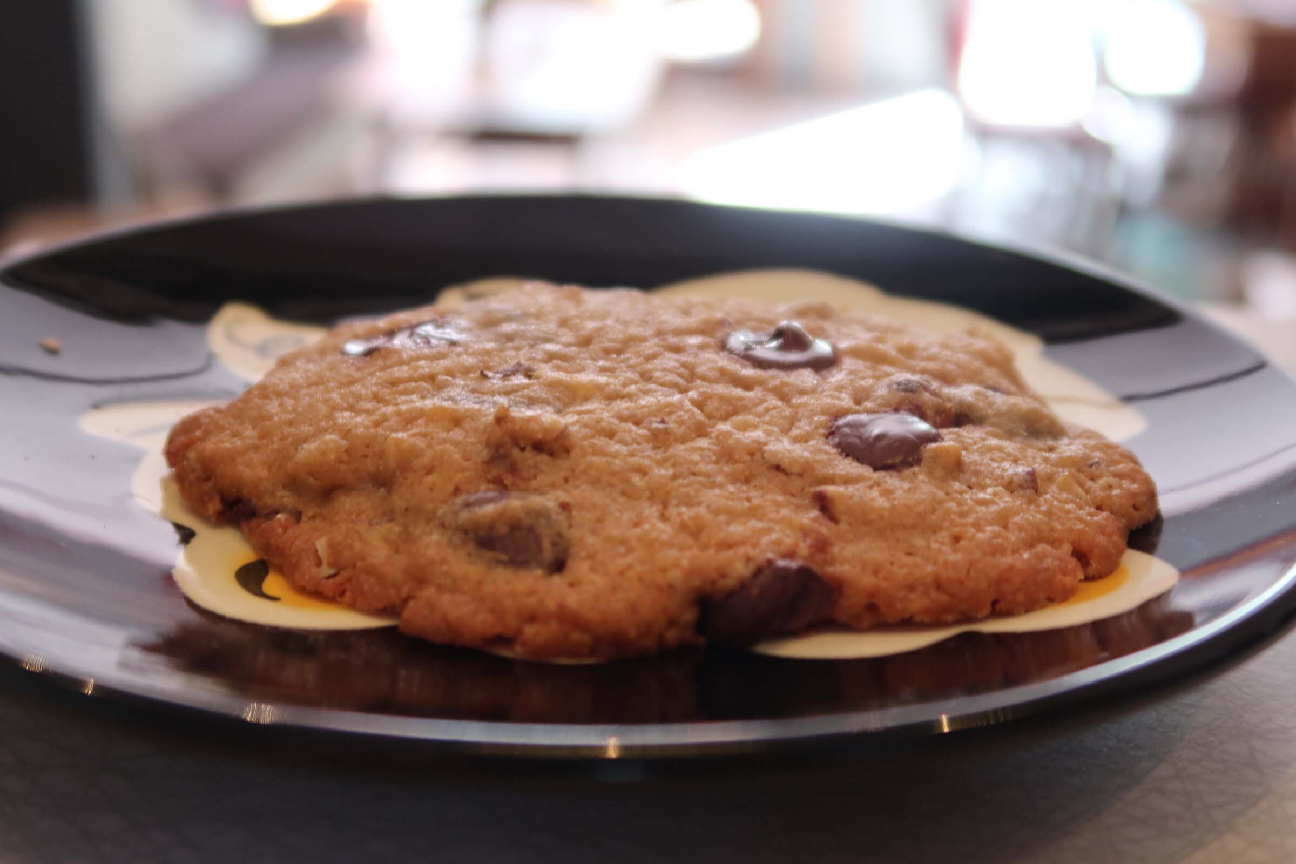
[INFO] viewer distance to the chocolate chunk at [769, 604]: 16.6 cm.
